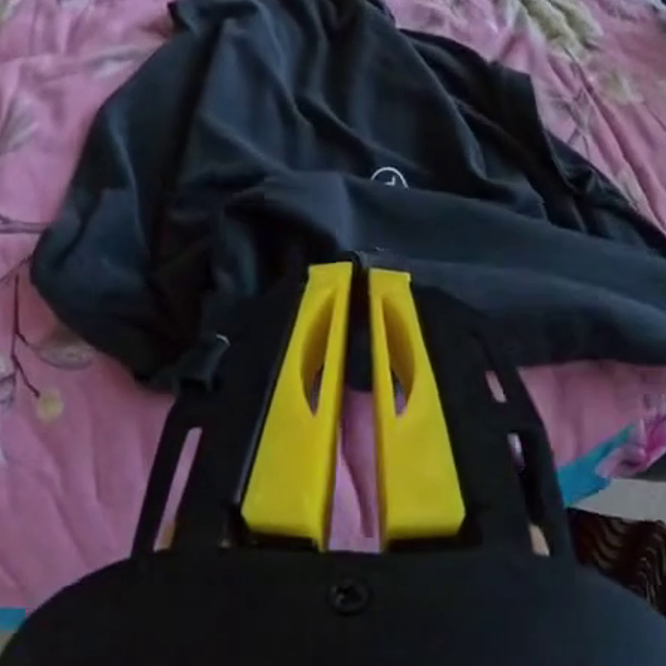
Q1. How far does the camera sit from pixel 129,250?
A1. Approximately 8.0 inches.

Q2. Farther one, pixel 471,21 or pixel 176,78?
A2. Pixel 471,21.

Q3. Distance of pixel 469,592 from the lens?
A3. Approximately 2.0 inches.

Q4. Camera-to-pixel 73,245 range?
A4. Approximately 7.3 inches.

